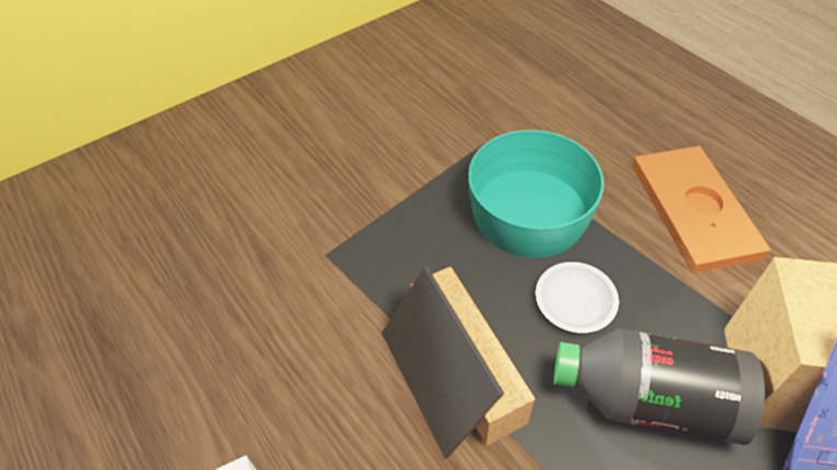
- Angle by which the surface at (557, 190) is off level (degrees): 0
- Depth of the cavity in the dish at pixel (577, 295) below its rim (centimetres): 0.9
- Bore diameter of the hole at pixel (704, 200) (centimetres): 3.5
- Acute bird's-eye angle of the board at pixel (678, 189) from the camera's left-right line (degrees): 79
